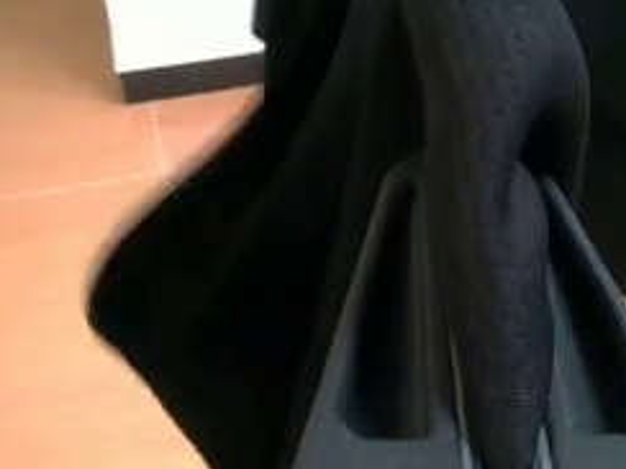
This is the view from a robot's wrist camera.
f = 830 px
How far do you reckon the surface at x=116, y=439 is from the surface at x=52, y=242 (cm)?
About 47.5 cm.
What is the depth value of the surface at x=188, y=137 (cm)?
About 185.4 cm.
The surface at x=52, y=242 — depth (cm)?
About 164.0 cm.
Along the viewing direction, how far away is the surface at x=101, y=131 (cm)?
About 188.0 cm.
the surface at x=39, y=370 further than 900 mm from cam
Yes.
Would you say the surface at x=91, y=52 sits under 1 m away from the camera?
No.
